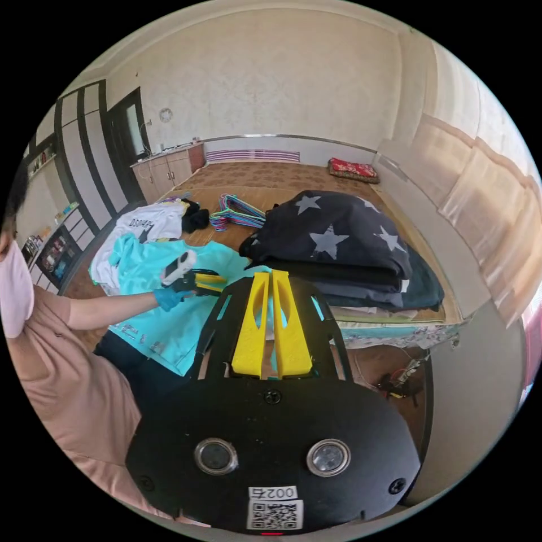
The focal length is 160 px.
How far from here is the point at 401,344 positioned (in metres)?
0.731

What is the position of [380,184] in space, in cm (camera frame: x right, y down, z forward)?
(144.9, -120.0, 161.9)

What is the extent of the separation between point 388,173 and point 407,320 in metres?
1.907

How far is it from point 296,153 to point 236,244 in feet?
6.545

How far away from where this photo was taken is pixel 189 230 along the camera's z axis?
91.6 cm

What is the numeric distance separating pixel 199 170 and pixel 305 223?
7.855ft

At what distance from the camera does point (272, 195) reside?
1260mm

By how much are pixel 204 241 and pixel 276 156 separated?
1.955 meters

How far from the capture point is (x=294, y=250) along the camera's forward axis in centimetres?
35.0

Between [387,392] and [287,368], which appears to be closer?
[287,368]

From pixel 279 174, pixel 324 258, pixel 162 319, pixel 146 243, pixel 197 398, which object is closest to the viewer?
pixel 197 398

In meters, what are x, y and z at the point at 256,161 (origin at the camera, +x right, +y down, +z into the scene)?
(-0.256, -1.721, 2.048)

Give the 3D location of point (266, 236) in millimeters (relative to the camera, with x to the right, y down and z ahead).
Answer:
(-17, -95, 395)

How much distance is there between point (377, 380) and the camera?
2.912 feet

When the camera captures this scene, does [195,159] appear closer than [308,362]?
No

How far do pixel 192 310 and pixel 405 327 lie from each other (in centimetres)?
96.1

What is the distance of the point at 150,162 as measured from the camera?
1666 millimetres

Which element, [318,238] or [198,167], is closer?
[318,238]

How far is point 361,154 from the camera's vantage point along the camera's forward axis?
170.4cm

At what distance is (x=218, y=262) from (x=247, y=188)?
3.249 feet

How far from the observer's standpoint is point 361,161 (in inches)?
70.09

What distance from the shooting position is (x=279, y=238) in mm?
374

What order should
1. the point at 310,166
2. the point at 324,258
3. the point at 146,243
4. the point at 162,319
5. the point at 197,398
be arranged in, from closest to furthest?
the point at 197,398 < the point at 324,258 < the point at 162,319 < the point at 146,243 < the point at 310,166
